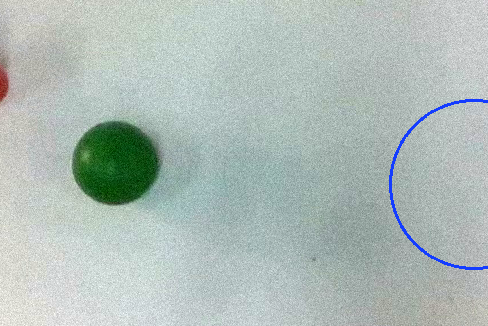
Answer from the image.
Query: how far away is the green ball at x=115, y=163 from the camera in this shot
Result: 0.350 m
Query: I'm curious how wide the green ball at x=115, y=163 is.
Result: 0.043 m
